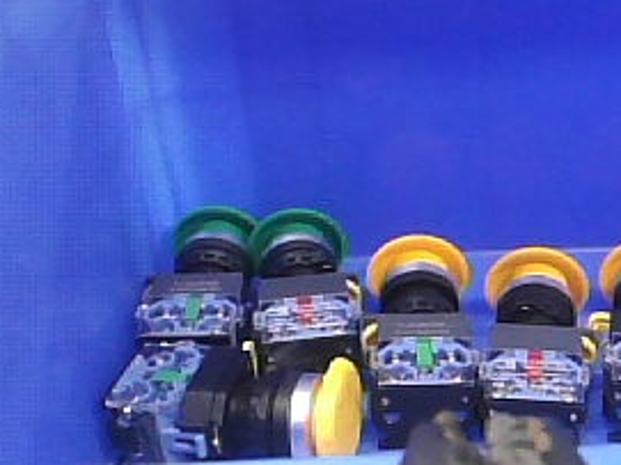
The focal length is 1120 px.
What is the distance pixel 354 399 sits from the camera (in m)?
0.37

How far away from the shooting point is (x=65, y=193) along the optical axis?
0.36m

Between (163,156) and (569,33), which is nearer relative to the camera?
(569,33)

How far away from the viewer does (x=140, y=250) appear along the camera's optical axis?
43.4 centimetres

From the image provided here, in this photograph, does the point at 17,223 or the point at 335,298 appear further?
the point at 335,298

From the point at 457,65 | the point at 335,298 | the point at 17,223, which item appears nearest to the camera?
the point at 17,223

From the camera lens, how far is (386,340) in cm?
38.2

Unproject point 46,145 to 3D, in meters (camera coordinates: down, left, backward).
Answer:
(-0.026, 0.077, -0.351)

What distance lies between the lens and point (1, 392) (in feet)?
1.01

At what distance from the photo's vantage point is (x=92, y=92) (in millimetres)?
395

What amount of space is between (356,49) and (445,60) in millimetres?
34

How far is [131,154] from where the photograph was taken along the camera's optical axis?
1.420 feet

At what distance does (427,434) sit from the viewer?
11.5cm

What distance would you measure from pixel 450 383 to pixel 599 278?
11.8cm

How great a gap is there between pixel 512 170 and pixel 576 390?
0.407ft

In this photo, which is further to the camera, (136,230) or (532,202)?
(532,202)

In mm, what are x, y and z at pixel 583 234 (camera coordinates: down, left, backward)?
(1, -114, -463)

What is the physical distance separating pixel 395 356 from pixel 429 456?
270 mm

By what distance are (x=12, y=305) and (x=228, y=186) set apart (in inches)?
6.26

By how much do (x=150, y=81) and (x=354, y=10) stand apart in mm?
82

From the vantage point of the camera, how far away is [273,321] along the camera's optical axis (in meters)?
0.40

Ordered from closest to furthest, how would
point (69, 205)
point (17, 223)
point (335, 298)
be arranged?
point (17, 223) < point (69, 205) < point (335, 298)

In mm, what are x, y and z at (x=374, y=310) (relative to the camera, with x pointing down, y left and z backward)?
(30, -24, -427)
